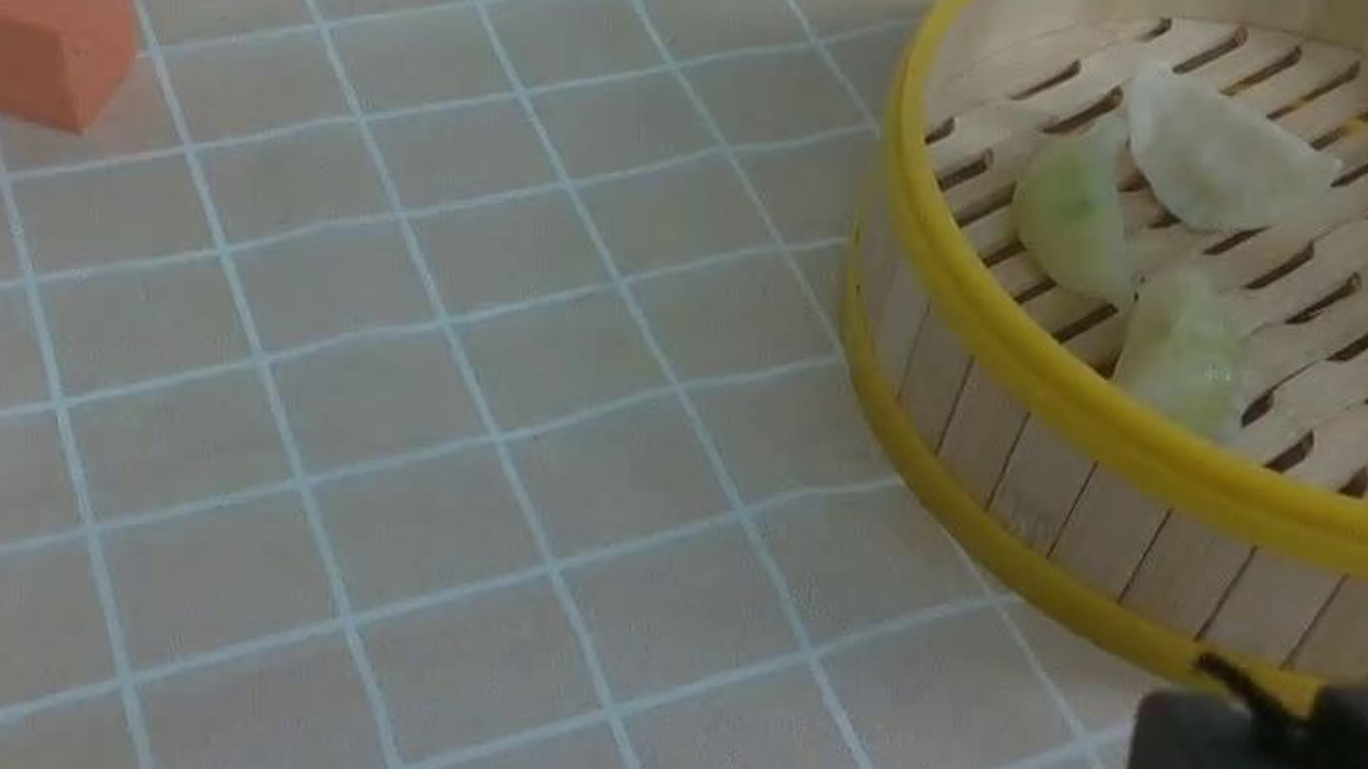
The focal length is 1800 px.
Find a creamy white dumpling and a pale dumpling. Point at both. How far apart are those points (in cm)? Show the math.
Creamy white dumpling: at (1233, 172), depth ≈ 48.4 cm
Pale dumpling: at (1074, 236), depth ≈ 45.0 cm
Difference in the image plane ≈ 5.5 cm
Depth difference = 48.4 - 45.0 = 3.4 cm
Distance = √(difference in the image plane² + depth difference²) = √(5.5² + 3.4²) = 6.5 cm
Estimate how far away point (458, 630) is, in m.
0.401
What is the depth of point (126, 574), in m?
0.400
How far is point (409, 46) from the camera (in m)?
0.535
